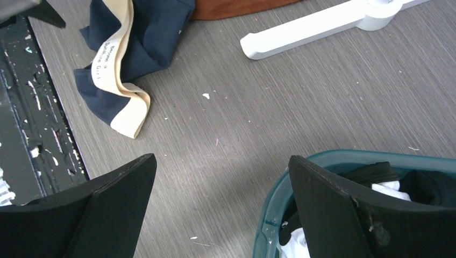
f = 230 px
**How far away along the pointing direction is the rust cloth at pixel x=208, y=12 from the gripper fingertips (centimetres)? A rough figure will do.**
25

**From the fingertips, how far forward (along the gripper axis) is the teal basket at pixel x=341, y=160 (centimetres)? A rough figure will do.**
3

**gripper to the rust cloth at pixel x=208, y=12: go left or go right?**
left

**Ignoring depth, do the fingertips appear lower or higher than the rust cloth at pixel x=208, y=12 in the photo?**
lower

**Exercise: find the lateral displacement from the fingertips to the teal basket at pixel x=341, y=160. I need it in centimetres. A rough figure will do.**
11 right

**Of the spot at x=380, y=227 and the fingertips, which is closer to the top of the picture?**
the fingertips

